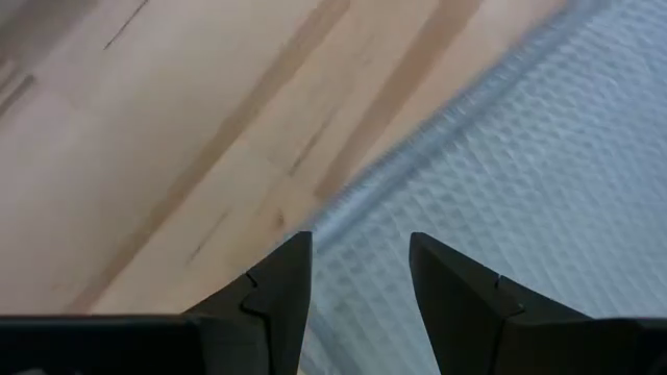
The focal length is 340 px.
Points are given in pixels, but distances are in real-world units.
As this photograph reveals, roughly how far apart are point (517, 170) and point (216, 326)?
0.492ft

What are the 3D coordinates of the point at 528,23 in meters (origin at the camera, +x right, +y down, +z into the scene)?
(0.089, -0.077, 0.154)

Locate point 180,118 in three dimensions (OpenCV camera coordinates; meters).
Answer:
(-0.057, -0.026, 0.123)

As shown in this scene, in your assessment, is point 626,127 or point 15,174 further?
point 626,127

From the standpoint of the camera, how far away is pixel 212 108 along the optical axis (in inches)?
4.93

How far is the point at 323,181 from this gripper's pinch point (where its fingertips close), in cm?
3.6

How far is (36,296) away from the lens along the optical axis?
0.111m

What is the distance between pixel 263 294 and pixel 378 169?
85 mm

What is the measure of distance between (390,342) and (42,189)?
0.138 meters

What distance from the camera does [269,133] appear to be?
129mm

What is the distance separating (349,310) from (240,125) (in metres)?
0.083

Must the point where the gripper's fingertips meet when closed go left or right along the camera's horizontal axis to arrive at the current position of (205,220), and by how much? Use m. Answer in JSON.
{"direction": "left", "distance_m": 0.058}

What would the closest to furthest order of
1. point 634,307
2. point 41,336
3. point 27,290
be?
point 41,336
point 27,290
point 634,307

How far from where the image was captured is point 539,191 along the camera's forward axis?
5.99 inches

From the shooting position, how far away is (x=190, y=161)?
12.3 centimetres

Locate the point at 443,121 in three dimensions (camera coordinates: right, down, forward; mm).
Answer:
(46, -29, 144)

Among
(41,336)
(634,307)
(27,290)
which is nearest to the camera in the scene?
(41,336)

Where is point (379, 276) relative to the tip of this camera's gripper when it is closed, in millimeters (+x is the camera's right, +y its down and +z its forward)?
(8, 16, 26)

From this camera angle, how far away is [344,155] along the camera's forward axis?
0.135 metres

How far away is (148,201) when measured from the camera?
0.393 feet

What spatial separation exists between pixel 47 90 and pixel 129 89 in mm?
26

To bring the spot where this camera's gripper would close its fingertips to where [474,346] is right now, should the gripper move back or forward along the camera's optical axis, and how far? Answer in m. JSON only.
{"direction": "back", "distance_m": 0.042}

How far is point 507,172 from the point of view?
149 mm

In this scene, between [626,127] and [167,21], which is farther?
[626,127]

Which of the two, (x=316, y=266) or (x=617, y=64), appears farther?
(x=617, y=64)

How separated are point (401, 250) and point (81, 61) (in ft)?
0.449

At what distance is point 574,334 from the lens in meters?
0.044
